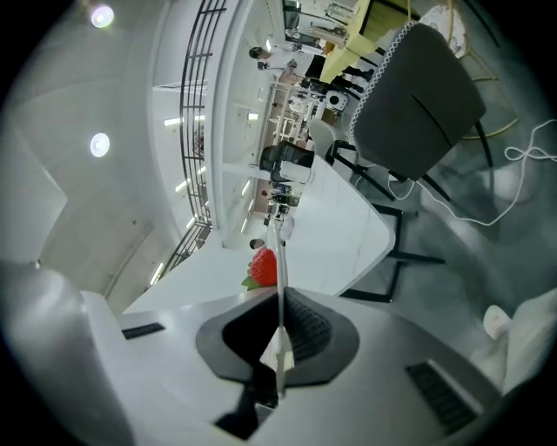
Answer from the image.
[request] the depth at the surface at (x=382, y=118)? (in metres)
[reply] ~0.21 m
[request] For this image, determine the depth of the surface at (x=175, y=280). (in metres)
[reply] ~1.80 m
[request] does the surface at (x=209, y=125) sit further than 1 m away from the lens
Reply YES or NO.
[reply] YES
[request] Depth reading at the surface at (x=191, y=129)? (in metres)
[reply] ~2.77 m
[request] Which is further off, the surface at (x=338, y=204) or the surface at (x=187, y=303)?
[reply] the surface at (x=187, y=303)
[request] What distance is there between the surface at (x=214, y=156) and the surface at (x=175, y=280)? (in metres)
[reply] ~3.00 m
